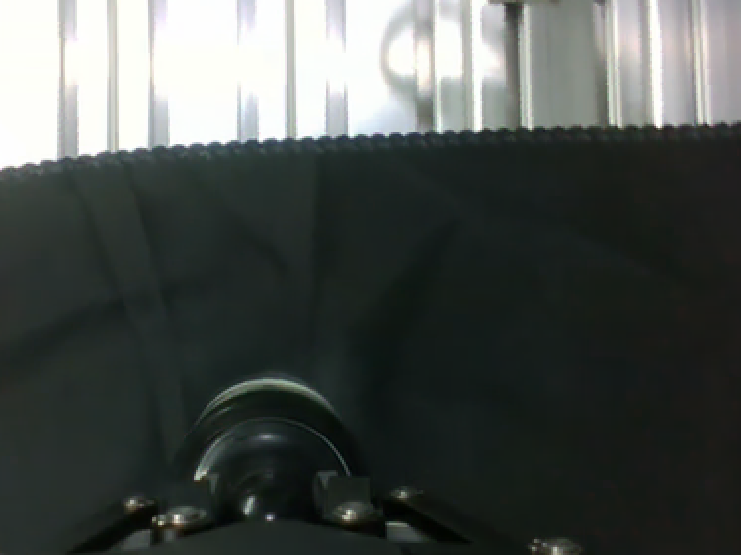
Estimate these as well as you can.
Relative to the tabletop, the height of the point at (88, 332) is 0.0 cm.
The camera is 38.6 cm above the tabletop.
